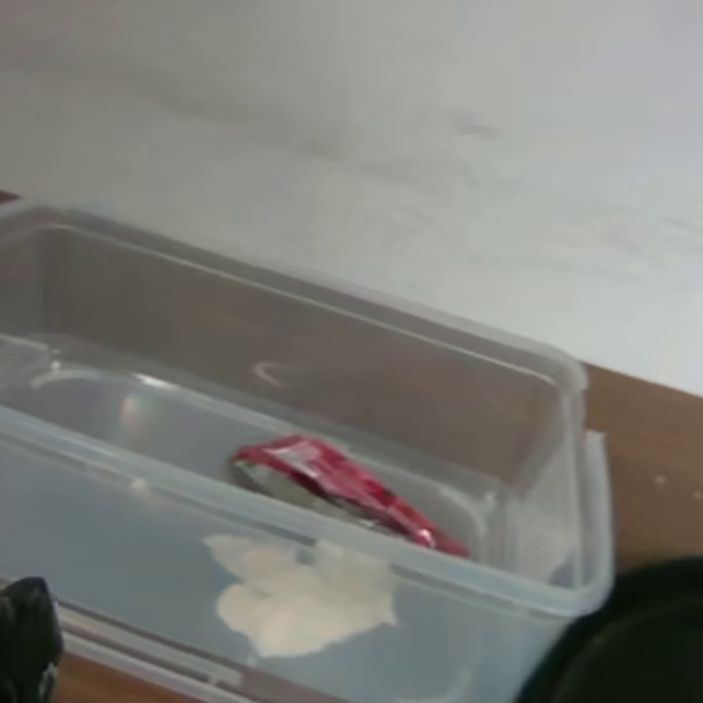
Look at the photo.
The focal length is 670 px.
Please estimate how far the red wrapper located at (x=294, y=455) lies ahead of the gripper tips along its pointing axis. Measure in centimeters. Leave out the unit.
25.7
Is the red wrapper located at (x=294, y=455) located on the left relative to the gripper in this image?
Yes
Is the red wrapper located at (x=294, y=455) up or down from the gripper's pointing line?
down
